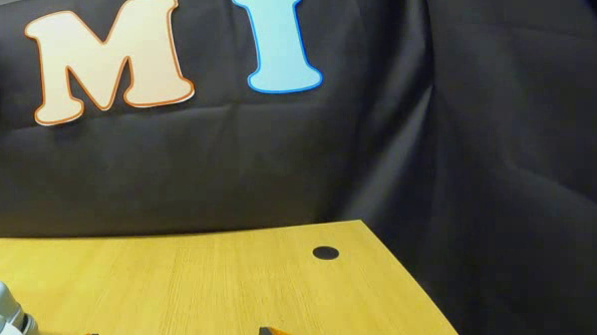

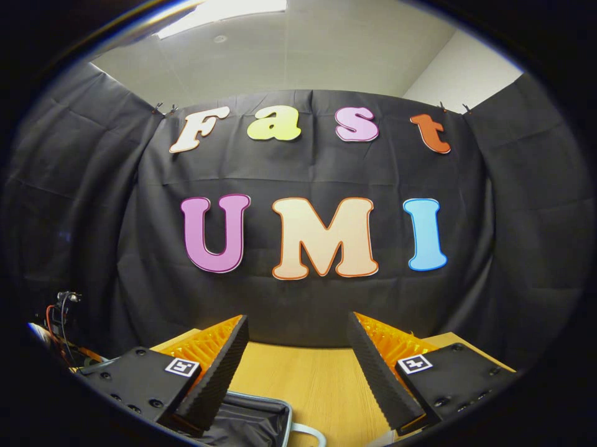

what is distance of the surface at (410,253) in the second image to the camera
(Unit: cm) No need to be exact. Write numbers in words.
sixty-eight centimetres
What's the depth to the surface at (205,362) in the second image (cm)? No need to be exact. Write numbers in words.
seven centimetres
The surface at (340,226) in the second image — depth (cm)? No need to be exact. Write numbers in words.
seventy-two centimetres
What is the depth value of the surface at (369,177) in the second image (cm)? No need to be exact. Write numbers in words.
seventy-six centimetres
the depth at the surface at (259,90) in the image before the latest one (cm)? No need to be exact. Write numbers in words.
seventy-five centimetres
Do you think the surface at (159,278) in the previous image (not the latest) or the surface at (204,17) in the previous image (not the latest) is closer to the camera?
the surface at (159,278) in the previous image (not the latest)
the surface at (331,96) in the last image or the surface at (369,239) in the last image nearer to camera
the surface at (369,239) in the last image
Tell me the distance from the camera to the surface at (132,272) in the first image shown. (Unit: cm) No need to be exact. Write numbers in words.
fifty-six centimetres
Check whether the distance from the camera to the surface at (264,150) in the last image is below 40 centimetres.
no
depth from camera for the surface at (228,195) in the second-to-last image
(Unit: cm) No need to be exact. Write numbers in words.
seventy-eight centimetres
